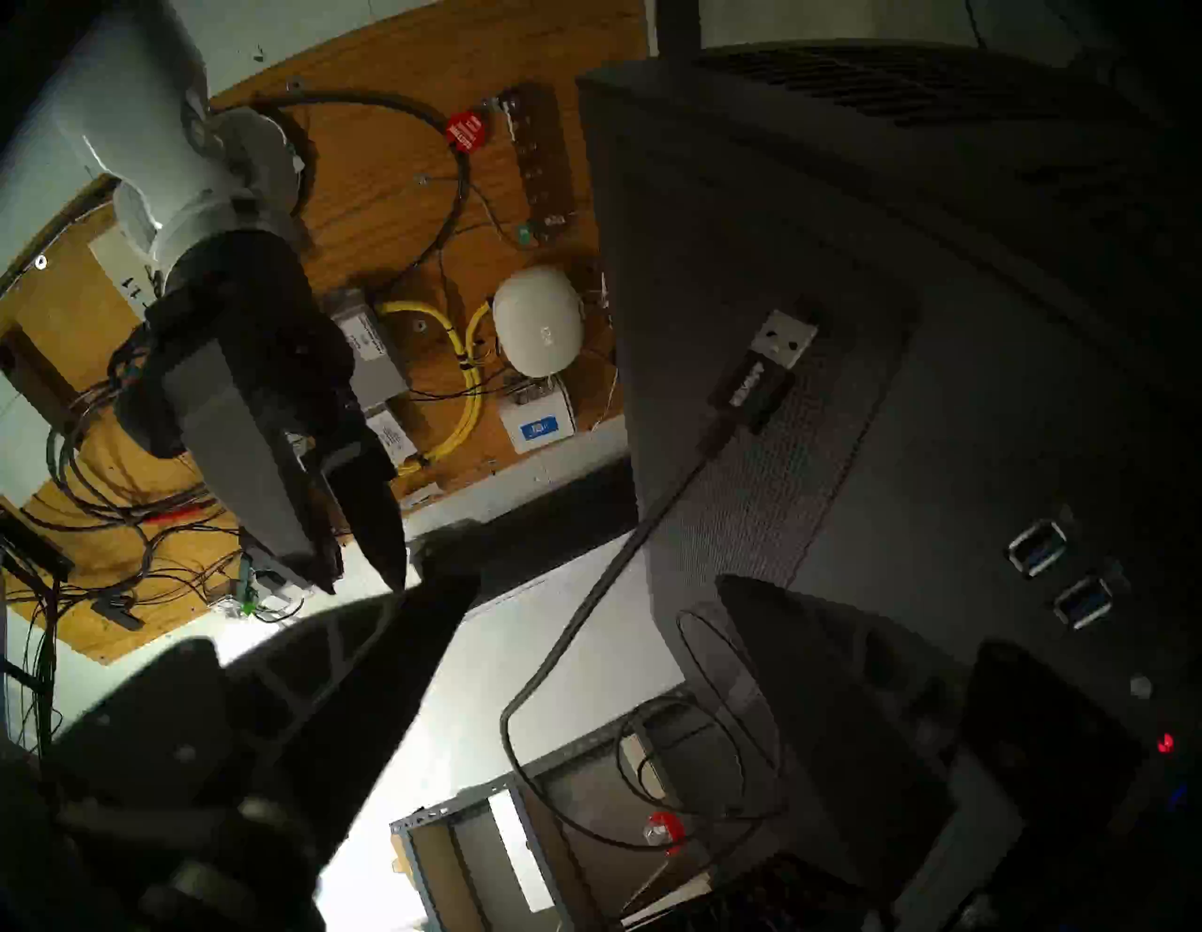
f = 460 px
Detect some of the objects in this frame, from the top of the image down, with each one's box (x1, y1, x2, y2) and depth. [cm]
1. wooden board: [4, 0, 646, 662]; 83.2 cm
2. white rounded router: [493, 266, 584, 378]; 102.9 cm
3. yellow cable: [376, 301, 490, 476]; 133.0 cm
4. black USB cable: [500, 311, 817, 852]; 10.8 cm
5. small white box: [499, 376, 576, 453]; 137.4 cm
6. small white box: [365, 404, 417, 468]; 115.2 cm

